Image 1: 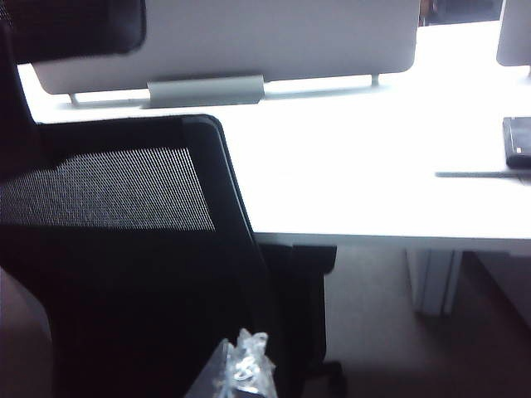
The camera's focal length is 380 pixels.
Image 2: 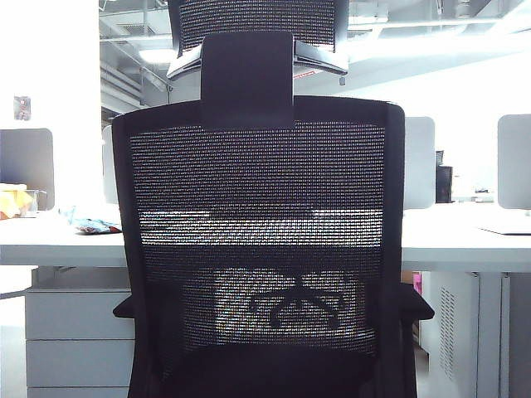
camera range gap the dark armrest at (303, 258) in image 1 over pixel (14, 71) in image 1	35 cm
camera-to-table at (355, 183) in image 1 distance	65 cm
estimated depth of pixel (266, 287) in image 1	54 cm
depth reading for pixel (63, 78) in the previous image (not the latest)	132 cm
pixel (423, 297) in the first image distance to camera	128 cm
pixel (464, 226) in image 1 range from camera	52 cm
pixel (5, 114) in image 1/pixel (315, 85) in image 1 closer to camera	pixel (5, 114) in image 1
